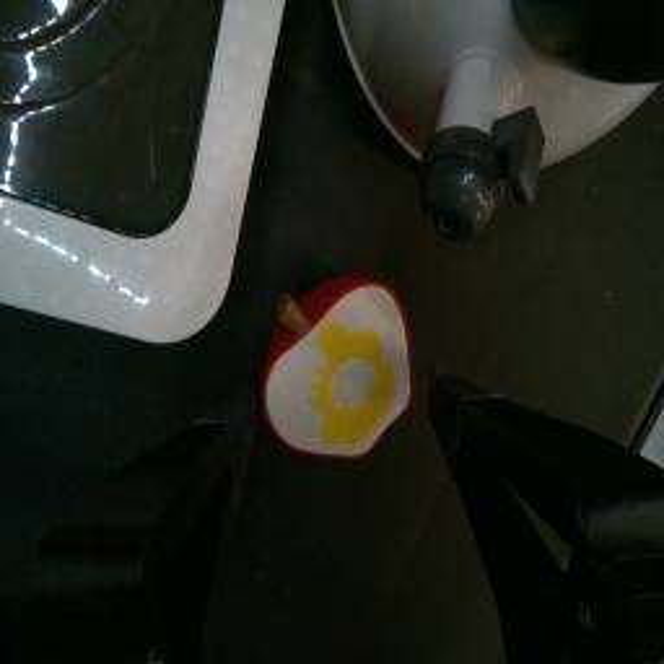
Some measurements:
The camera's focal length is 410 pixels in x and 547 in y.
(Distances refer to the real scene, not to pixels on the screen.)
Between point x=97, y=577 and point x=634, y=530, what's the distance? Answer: ~0.093 metres
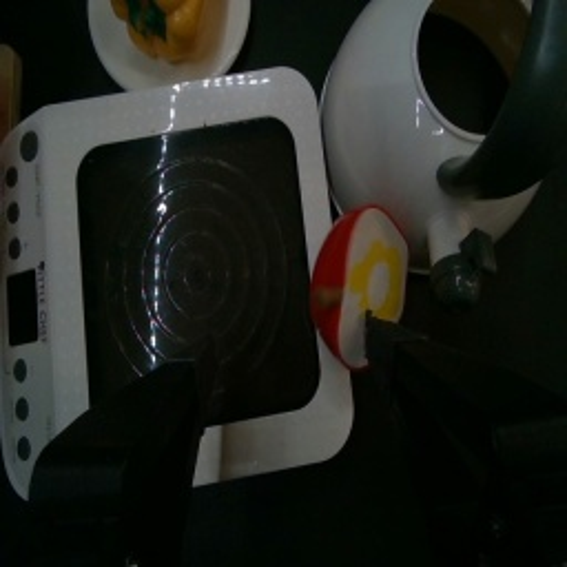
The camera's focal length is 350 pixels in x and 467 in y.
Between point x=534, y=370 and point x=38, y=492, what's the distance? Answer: ~0.249 metres
